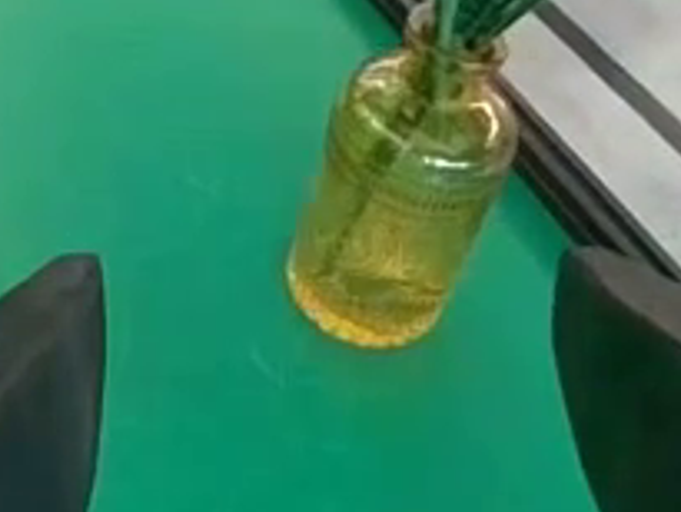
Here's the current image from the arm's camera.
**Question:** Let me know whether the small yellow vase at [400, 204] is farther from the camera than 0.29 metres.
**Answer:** yep

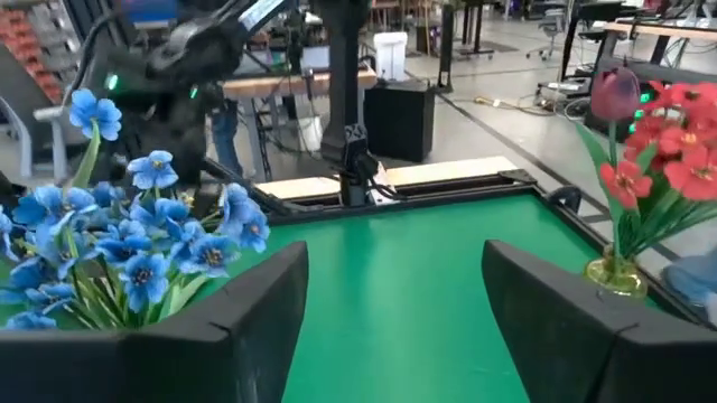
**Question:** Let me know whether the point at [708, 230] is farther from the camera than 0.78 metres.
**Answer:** yep

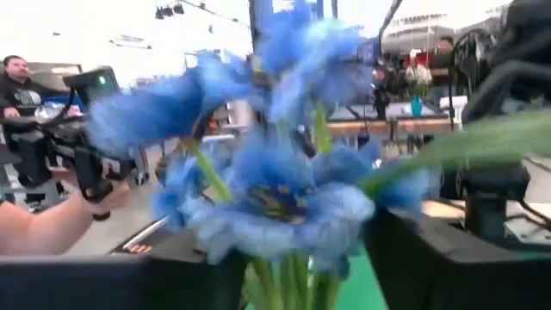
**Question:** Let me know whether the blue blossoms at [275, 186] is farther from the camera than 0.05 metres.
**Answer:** yep

